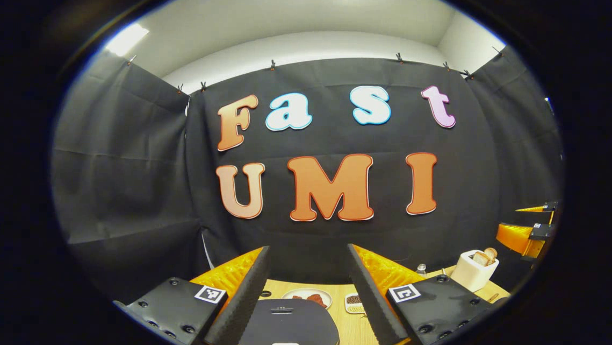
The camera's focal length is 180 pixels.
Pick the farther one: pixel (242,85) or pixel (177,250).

Pixel (242,85), it's more distant.

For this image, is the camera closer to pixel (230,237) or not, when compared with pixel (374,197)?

Nope.

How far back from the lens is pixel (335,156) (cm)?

About 70.7 cm.

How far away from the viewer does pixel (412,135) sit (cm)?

Looks like 64.1 cm.

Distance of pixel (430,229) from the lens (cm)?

Estimated at 56.6 cm.

